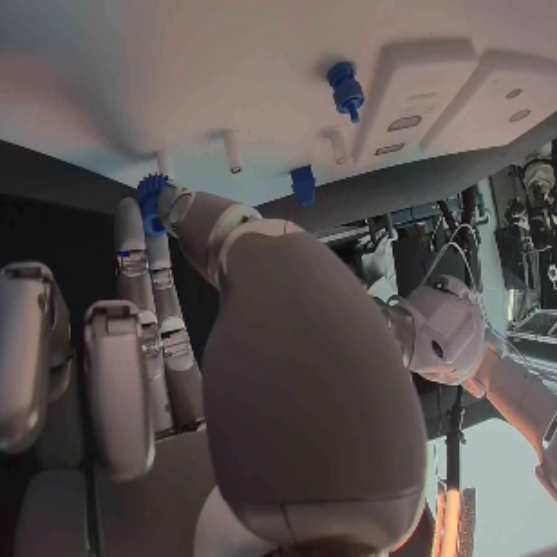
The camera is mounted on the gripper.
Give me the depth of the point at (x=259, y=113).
12.6cm.
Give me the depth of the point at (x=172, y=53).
7.2cm.
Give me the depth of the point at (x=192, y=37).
6.9cm.
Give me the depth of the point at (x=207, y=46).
7.5cm.
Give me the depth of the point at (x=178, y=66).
7.8cm.
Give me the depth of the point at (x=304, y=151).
18.6cm.
